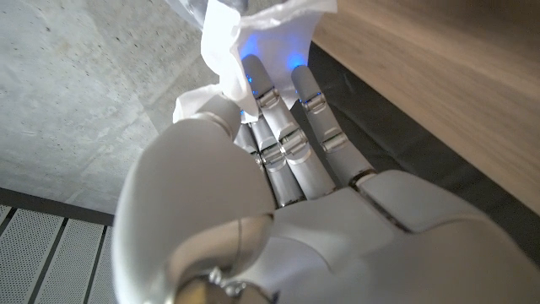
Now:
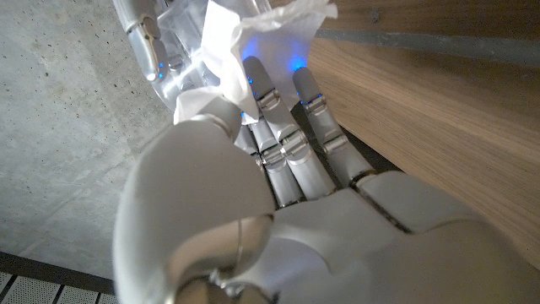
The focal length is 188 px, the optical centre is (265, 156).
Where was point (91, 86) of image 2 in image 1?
[94, 40]
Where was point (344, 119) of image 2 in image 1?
[357, 66]
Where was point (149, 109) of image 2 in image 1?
[155, 63]
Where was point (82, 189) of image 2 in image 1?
[105, 146]
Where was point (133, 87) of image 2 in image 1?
[136, 39]
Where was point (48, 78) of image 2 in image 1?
[50, 34]
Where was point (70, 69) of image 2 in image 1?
[69, 22]
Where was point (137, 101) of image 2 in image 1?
[142, 55]
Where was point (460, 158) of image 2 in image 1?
[475, 105]
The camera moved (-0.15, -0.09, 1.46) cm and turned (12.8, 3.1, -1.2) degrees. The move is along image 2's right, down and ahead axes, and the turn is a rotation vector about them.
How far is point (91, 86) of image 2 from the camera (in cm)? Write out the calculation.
In image 1: (94, 40)
Lens distortion: small, but non-square pixels can throw off triangulation
Depth ≈ 69.2 cm
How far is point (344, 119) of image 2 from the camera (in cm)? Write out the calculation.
In image 1: (357, 66)
Lens distortion: small, but non-square pixels can throw off triangulation
Depth ≈ 52.0 cm
